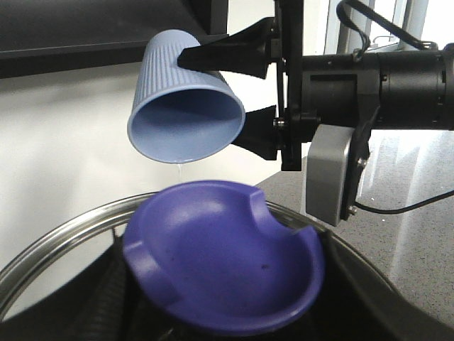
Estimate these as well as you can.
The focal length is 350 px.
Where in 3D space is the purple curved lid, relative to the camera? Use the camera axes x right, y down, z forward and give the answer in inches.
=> (-0.2, 1.1, 3.9)
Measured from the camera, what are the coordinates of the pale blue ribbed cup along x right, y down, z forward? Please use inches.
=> (-1.4, -1.4, 12.2)
